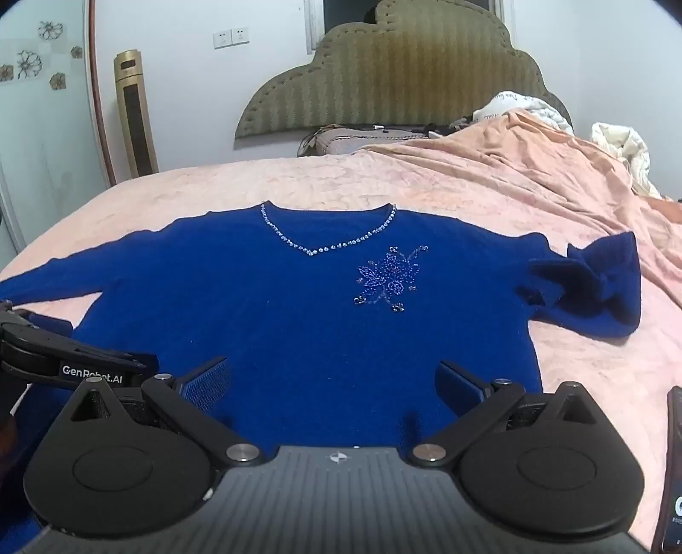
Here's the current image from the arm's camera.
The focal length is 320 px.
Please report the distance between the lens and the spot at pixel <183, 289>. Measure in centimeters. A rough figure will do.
30 centimeters
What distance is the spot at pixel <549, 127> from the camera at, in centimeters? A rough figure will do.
61 centimeters
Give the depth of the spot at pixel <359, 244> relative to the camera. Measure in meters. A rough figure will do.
0.36 meters
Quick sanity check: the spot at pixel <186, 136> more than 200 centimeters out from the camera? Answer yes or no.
No
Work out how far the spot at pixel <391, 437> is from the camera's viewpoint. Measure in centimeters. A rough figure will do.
17 centimeters
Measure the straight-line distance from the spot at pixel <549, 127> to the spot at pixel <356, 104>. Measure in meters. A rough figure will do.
1.00 meters
